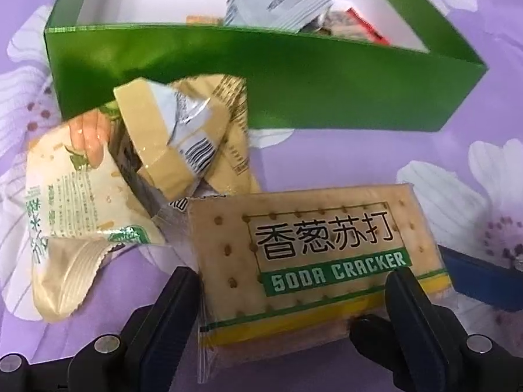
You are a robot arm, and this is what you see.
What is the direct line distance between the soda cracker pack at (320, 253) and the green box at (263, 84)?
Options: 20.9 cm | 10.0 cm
10.0 cm
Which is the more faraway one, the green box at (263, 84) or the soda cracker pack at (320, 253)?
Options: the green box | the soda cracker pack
the green box
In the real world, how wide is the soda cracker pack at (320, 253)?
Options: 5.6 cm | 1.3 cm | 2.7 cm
5.6 cm
